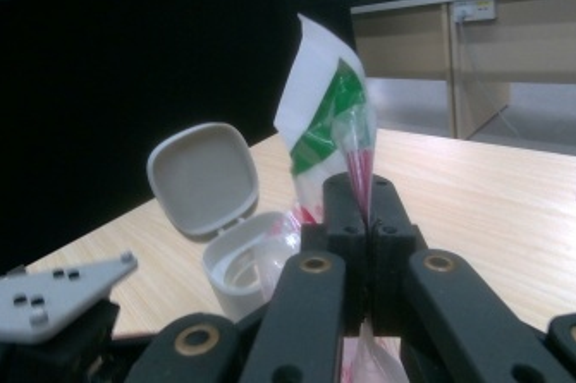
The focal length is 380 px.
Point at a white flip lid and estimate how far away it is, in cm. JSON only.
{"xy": [202, 170], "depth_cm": 27.0}
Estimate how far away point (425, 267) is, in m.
0.068
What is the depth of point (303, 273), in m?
0.067
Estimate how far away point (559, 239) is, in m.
0.334
